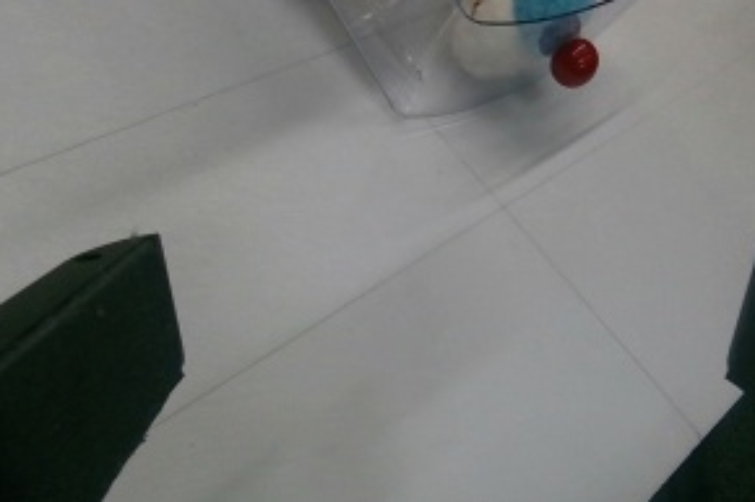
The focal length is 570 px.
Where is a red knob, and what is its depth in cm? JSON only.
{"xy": [576, 61], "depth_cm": 20.3}
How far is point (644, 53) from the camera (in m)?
0.270
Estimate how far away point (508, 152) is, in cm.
22.4
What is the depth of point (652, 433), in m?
0.190
